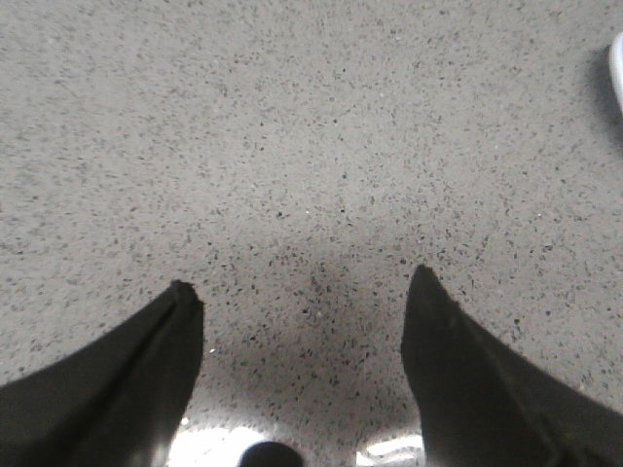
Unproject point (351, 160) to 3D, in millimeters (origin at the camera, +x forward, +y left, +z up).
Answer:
(259, -21, 28)

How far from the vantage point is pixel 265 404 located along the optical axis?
0.736ft

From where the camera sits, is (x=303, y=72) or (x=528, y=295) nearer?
(x=528, y=295)

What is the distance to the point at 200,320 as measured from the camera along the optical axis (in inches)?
4.40

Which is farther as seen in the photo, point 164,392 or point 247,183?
point 247,183

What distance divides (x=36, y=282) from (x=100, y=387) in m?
0.207

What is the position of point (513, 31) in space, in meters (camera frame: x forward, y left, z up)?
(0.279, -0.117, 0.105)

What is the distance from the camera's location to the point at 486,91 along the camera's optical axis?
268 mm

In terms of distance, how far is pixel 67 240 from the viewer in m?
0.251

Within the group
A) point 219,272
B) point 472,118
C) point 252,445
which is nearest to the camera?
point 252,445

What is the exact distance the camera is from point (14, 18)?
29.5cm

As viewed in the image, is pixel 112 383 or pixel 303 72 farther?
pixel 303 72

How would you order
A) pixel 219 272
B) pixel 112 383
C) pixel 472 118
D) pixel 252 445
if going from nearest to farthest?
pixel 112 383 < pixel 252 445 < pixel 219 272 < pixel 472 118

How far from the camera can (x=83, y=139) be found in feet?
0.881

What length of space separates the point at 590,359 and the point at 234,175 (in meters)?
0.197

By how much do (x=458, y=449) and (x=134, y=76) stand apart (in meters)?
0.261

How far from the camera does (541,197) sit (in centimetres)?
24.9

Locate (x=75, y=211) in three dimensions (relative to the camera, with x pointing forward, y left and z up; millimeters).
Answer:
(256, 126, 0)

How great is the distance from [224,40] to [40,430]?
0.852ft

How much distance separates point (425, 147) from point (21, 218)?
0.720 feet

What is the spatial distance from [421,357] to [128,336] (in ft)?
0.206

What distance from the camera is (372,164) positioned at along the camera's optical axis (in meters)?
0.258

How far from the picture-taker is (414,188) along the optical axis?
0.253 m
